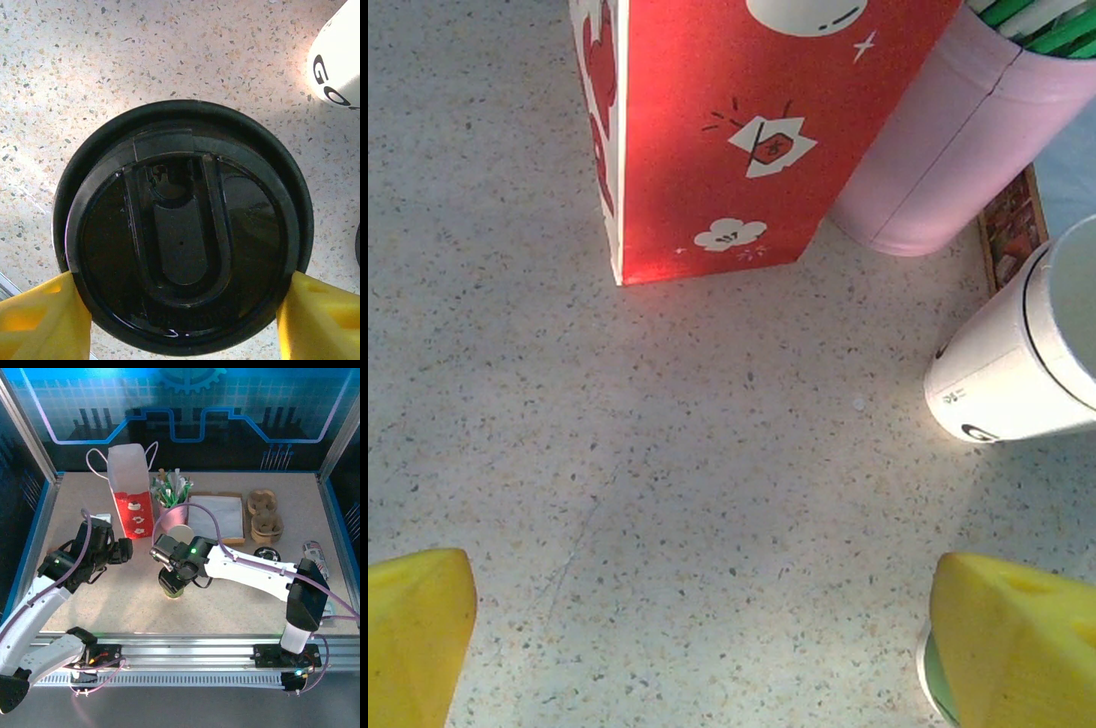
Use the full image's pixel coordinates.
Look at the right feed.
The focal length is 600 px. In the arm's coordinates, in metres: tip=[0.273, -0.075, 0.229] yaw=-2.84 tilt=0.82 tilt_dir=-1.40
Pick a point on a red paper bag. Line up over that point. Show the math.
Red paper bag: pixel (724, 121)
Where the gripper would land: (643, 574)
Offset right in the image ≈ 0.017 m
Offset up in the image ≈ 0.158 m
Image right, in the arm's axes = (cos(yaw), sin(yaw)) = (cos(-2.84), sin(-2.84)) = (-0.955, -0.297)
Image up, in the arm's axes = (-sin(yaw), cos(yaw)) = (0.297, -0.955)
Move = offset right · image right + offset up · image up = 0.017 · (-0.955, -0.297) + 0.158 · (0.297, -0.955) = (0.031, -0.156) m
New position = tip + move = (0.273, -0.075) + (0.031, -0.156) = (0.304, -0.231) m
Distance to move = √(0.031² + (-0.156)²) = 0.159 m
Lined up already (within 0.02 m)? 0.159 ≥ 0.02, so no
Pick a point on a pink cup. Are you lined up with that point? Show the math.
Pink cup: pixel (953, 138)
Where the gripper would land: (643, 574)
Offset right in the image ≈ 0.130 m
Offset up in the image ≈ 0.192 m
Image right, in the arm's axes = (cos(yaw), sin(yaw)) = (cos(-2.84), sin(-2.84)) = (-0.955, -0.297)
Image up, in the arm's axes = (-sin(yaw), cos(yaw)) = (0.297, -0.955)
Move = offset right · image right + offset up · image up = 0.130 · (-0.955, -0.297) + 0.192 · (0.297, -0.955) = (-0.067, -0.222) m
New position = tip + move = (0.273, -0.075) + (-0.067, -0.222) = (0.206, -0.297) m
Distance to move = √((-0.067)² + (-0.222)²) = 0.232 m
Lined up (within 0.02 m)? 0.232 ≥ 0.02, so no
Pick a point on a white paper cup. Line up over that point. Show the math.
White paper cup: pixel (1059, 350)
Where the gripper would land: (643, 574)
Offset right in the image ≈ 0.147 m
Offset up in the image ≈ 0.081 m
Image right, in the arm's axes = (cos(yaw), sin(yaw)) = (cos(-2.84), sin(-2.84)) = (-0.955, -0.297)
Image up, in the arm's axes = (-sin(yaw), cos(yaw)) = (0.297, -0.955)
Move = offset right · image right + offset up · image up = 0.147 · (-0.955, -0.297) + 0.081 · (0.297, -0.955) = (-0.116, -0.121) m
New position = tip + move = (0.273, -0.075) + (-0.116, -0.121) = (0.157, -0.196) m
Distance to move = √((-0.116)² + (-0.121)²) = 0.168 m
Lined up already (within 0.02 m)? 0.168 ≥ 0.02, so no
